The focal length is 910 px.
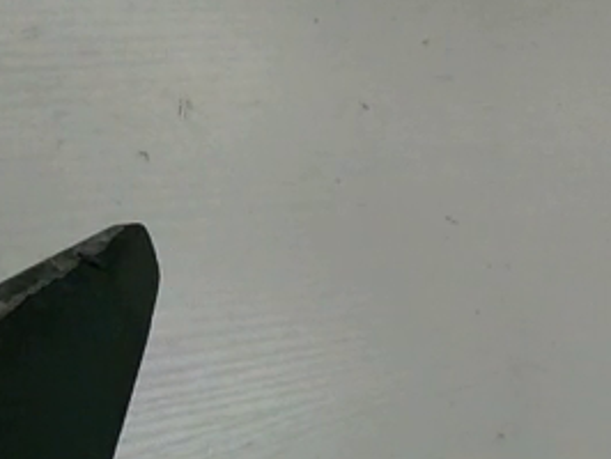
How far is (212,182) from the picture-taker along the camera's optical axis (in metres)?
0.293

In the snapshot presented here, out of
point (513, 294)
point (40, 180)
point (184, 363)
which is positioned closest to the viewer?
point (40, 180)

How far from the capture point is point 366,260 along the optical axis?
1.053 ft

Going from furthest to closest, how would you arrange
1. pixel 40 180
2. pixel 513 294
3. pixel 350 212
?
pixel 513 294
pixel 350 212
pixel 40 180

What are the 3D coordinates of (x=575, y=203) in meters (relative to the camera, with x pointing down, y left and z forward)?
(-0.011, -0.113, 0.370)

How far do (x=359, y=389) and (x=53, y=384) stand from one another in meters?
0.210

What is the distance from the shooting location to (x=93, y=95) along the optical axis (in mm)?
275

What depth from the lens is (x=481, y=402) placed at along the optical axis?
34.6cm

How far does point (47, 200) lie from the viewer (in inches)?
10.61

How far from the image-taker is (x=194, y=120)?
290 millimetres

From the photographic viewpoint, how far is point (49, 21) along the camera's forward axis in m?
0.268

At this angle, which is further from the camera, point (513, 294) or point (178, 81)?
point (513, 294)

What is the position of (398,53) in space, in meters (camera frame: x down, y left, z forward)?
(-0.064, -0.034, 0.326)

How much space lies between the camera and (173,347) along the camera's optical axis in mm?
288

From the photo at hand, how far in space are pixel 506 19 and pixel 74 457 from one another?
27.4 centimetres

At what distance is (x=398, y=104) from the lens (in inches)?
12.85

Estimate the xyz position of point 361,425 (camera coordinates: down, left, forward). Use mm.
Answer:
(68, -20, 321)

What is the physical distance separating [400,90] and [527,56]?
0.065 m

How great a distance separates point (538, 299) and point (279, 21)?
0.153 metres

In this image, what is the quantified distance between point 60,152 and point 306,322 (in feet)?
0.319

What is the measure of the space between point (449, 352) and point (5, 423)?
24.8 cm

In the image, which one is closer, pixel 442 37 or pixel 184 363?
pixel 184 363

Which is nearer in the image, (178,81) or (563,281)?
(178,81)
